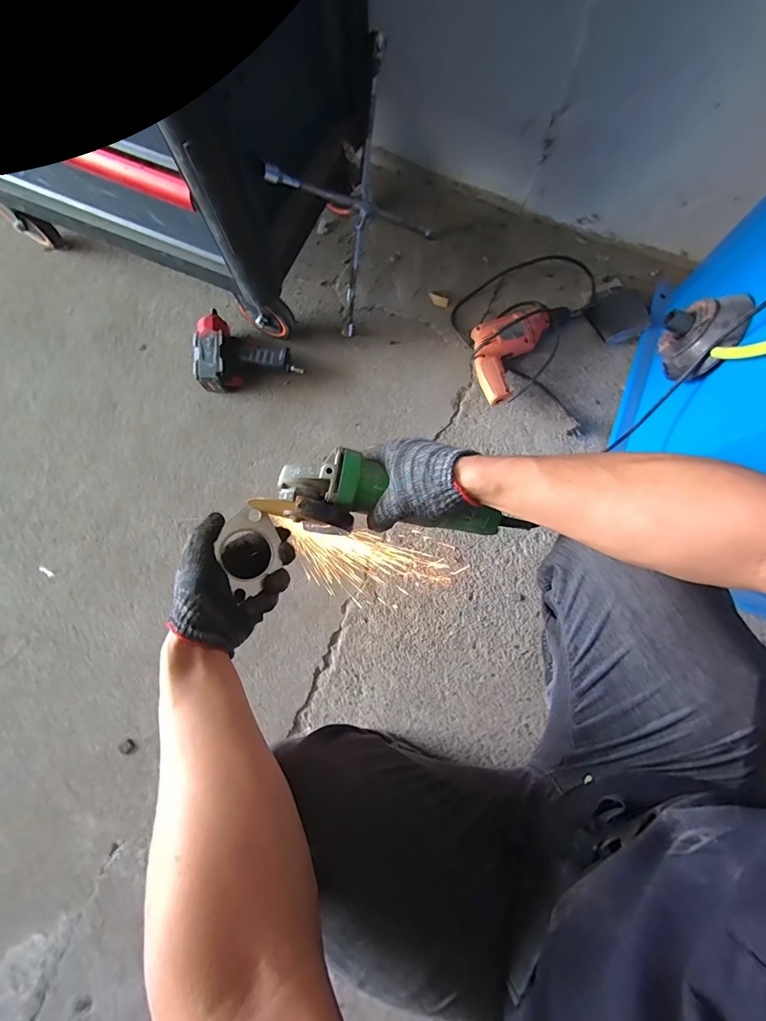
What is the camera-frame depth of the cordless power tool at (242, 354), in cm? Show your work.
Edge pixels: (199, 318), (303, 373)
True size across the line of sight ≈ 24.9 cm
Size in the image = √((303 − 199)² + (373 − 318)²) = 118 px
Focal length ≈ 390 px
Depth = focal length × true size / size in the image = 390 × 24.9 / 118 = 82.3 cm
